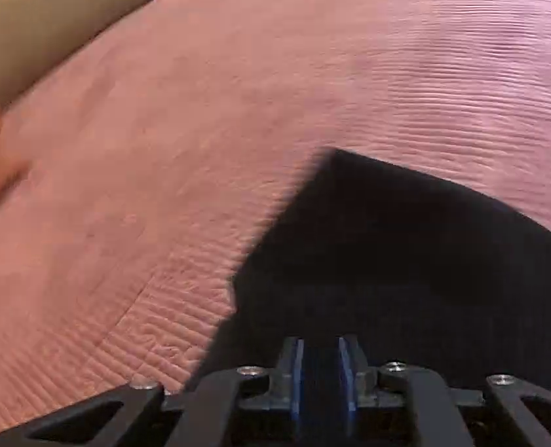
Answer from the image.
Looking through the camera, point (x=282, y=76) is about 677 millimetres away.
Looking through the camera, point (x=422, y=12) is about 692 millimetres away.
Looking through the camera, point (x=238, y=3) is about 1041 millimetres away.
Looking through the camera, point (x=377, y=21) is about 714 millimetres away.
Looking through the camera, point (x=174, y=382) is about 356 millimetres away.
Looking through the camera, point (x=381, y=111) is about 529 millimetres away.
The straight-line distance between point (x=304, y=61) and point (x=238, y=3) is 460 millimetres.
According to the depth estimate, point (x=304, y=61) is 689 millimetres from the camera.
